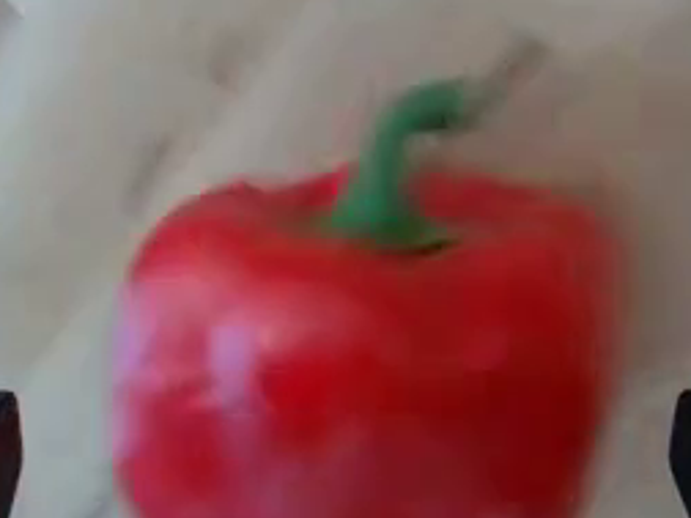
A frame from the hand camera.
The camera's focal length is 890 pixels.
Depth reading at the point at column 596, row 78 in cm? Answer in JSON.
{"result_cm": 15.6}
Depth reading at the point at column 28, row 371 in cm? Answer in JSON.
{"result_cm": 25.9}
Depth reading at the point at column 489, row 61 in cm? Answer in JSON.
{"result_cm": 16.2}
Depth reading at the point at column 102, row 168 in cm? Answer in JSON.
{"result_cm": 21.1}
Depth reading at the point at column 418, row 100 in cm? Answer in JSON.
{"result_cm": 17.0}
